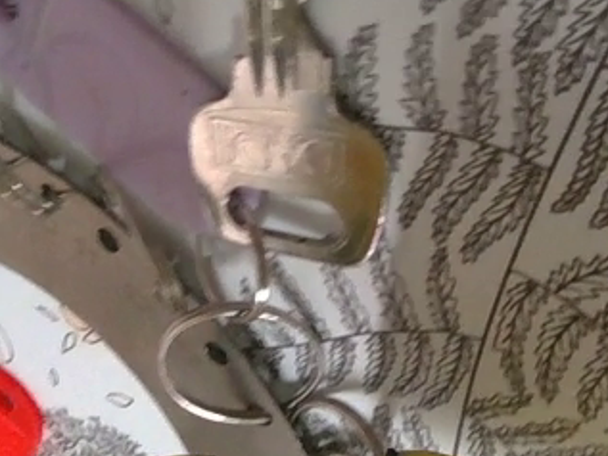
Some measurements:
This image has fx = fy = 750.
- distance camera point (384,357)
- 9.9 cm
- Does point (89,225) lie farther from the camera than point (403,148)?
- yep
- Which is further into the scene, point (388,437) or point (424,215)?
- point (388,437)
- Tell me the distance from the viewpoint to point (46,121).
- 10.9 cm
